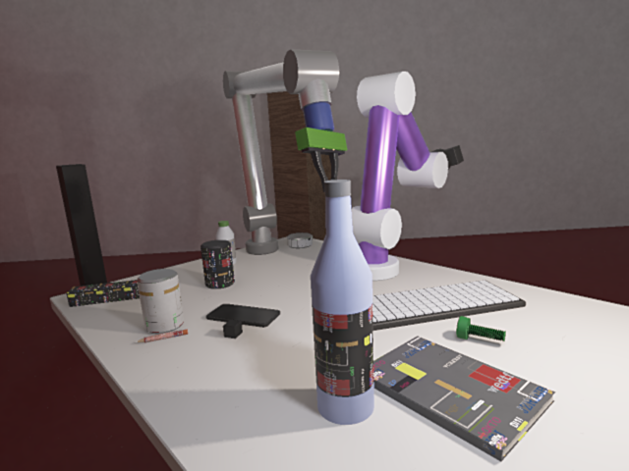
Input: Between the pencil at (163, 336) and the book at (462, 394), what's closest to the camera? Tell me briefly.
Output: It's the book.
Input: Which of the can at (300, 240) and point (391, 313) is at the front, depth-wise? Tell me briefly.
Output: Point (391, 313) sits closer.
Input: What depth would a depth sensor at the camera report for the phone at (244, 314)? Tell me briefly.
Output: Estimated at 813 millimetres.
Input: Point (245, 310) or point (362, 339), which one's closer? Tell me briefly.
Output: Point (362, 339) sits closer.
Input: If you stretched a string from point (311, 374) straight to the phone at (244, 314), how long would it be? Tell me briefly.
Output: 252 millimetres
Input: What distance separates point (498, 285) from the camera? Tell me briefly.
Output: Point (498, 285) sits about 918 millimetres away.
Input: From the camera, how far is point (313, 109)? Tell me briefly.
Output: 774 millimetres, roughly.
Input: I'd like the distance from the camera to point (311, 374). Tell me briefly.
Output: It's about 609 millimetres away.
